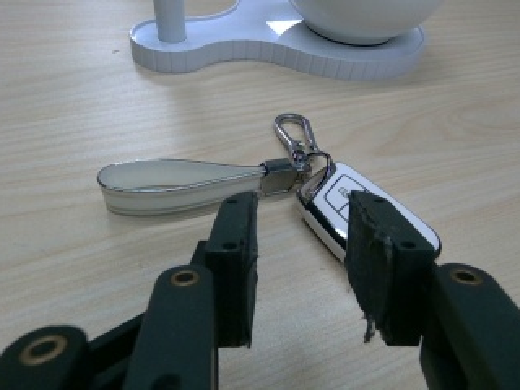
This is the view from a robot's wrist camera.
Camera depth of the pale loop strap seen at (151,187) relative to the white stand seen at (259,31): closer.
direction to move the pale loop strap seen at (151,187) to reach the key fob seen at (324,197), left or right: right
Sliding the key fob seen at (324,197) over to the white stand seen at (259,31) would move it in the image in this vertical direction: up.
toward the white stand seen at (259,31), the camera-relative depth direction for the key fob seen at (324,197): farther
